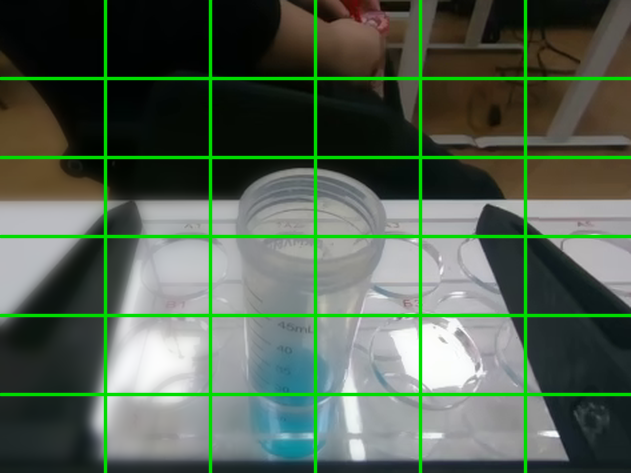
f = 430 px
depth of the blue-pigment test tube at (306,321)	3.8 in.
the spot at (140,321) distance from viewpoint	7.5 in.
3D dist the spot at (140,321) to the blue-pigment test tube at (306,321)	4.9 in.
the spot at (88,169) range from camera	21.3 in.
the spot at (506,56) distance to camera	90.4 in.
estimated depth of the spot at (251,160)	17.8 in.
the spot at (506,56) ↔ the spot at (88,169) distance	91.5 in.
